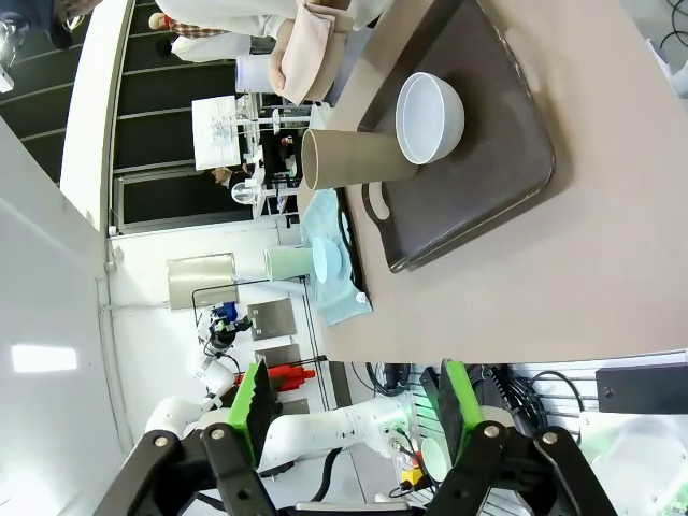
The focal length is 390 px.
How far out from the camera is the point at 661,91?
207 millimetres

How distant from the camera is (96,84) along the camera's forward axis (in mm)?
3415

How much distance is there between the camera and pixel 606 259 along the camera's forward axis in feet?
0.959

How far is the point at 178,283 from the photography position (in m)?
3.851

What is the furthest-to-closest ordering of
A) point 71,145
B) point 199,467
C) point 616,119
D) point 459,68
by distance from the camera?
1. point 71,145
2. point 459,68
3. point 616,119
4. point 199,467

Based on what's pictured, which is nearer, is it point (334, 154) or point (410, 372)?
point (334, 154)

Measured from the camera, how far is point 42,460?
1.719m

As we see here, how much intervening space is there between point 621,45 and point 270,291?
4182 mm

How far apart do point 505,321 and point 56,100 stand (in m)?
4.841

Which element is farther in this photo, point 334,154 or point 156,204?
point 156,204

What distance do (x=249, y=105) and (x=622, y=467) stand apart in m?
3.248

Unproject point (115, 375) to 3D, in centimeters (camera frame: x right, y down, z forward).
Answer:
(-232.6, 111.0, 337.5)

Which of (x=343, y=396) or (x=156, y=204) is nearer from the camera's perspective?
(x=156, y=204)

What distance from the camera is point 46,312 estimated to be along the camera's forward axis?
86.12 inches

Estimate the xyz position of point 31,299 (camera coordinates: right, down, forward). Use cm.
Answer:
(-207.5, 22.2, 198.5)

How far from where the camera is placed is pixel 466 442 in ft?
0.316

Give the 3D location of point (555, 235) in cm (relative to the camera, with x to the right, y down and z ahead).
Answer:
(20.7, -3.0, 34.9)

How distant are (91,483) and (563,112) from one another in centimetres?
357.6

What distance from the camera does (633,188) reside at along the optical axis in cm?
25.5

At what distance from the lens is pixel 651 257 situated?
0.810ft

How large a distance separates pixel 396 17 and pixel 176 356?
12.915ft

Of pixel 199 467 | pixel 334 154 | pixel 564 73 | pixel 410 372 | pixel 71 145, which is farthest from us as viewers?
pixel 71 145

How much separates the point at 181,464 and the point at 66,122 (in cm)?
468.0
